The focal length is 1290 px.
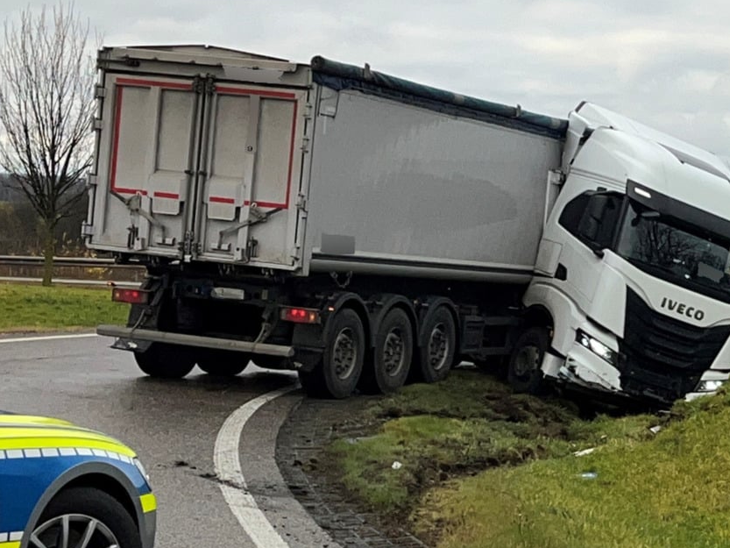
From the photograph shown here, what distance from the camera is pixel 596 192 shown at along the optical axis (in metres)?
16.3

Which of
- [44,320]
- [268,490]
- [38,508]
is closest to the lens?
[38,508]

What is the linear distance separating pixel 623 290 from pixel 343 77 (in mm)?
4538

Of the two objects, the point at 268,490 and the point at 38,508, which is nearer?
the point at 38,508

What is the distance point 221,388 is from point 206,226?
6.59ft

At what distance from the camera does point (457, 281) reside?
1674 cm

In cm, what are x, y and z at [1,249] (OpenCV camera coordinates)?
(-1407, -95, 4973)

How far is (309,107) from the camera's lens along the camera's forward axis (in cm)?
1291

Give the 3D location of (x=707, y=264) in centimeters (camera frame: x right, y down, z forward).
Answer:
(429, -12, 1613)

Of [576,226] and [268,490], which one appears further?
[576,226]

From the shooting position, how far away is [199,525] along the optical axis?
7.74 meters

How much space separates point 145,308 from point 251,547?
733 cm

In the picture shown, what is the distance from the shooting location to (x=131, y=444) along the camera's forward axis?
10.2 m

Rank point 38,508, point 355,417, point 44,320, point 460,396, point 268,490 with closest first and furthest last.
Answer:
point 38,508 → point 268,490 → point 355,417 → point 460,396 → point 44,320

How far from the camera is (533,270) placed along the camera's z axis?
1745 cm

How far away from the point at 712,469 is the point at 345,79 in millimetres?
6088

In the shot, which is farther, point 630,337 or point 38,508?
point 630,337

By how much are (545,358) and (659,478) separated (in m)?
7.31

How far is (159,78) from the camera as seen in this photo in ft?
45.1

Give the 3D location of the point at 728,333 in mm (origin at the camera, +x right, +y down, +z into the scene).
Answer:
(4637, 760, 16425)

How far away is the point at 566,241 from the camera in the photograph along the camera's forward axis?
54.9ft

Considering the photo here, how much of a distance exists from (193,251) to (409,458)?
170 inches

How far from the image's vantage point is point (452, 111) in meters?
15.6
